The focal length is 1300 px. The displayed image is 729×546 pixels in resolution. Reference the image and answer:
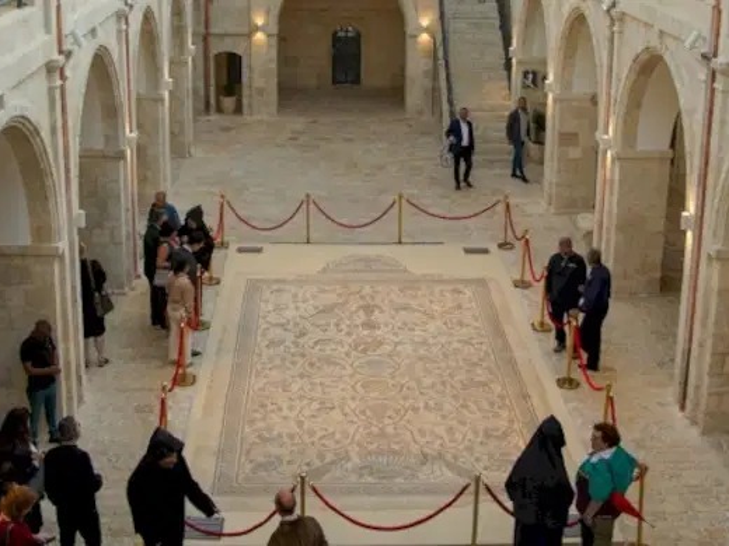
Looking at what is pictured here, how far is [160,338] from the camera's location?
16163 millimetres

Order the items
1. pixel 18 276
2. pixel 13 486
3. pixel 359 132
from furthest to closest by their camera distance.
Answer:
pixel 359 132
pixel 18 276
pixel 13 486

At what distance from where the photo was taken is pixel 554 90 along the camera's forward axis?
2129 cm

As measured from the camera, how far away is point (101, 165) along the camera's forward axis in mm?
17212

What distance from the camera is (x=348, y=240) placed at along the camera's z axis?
20330 millimetres

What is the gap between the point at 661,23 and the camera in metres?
15.1

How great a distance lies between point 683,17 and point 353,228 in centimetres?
784

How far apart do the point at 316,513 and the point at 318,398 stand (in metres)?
2.71

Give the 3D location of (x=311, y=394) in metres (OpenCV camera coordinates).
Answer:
(-0.59, 1.36, 14.59)

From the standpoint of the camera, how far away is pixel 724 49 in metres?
13.0

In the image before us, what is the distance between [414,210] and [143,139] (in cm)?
466

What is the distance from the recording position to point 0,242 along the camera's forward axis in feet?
42.6

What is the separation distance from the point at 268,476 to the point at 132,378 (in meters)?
2.92

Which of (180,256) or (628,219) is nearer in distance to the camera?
(180,256)

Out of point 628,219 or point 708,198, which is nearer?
point 708,198

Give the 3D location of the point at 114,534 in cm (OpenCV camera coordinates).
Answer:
(-219, 229, 1136)

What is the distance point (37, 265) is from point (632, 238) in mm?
8440

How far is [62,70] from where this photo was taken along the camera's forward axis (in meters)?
13.0

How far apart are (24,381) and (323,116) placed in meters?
17.1

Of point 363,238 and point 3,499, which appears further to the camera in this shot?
point 363,238

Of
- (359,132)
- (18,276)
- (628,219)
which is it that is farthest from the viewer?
(359,132)

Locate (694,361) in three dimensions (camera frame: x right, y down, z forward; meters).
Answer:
(3.50, 0.95, 13.96)

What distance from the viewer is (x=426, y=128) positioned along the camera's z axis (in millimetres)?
28196
